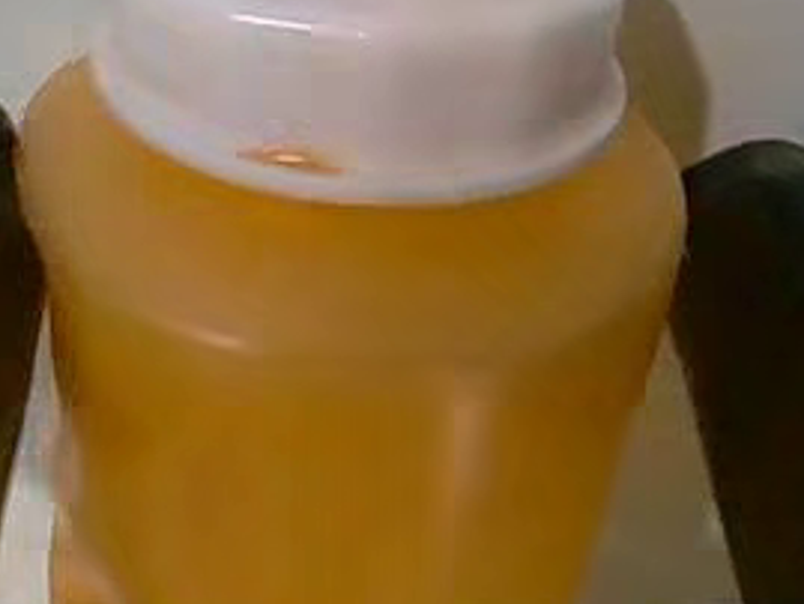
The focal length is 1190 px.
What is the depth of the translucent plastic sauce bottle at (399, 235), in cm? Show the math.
Real span ≈ 4.1 cm
Edges: (49, 261), (678, 216)
Span in the image = √((678 - 49)² + (261 - 216)²) = 631 px
Distance = focal length × real span / span in the image = 1190 × 4.1 / 631 = 7.7 cm
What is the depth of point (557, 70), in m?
0.07
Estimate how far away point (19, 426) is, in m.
0.09
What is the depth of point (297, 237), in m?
0.07
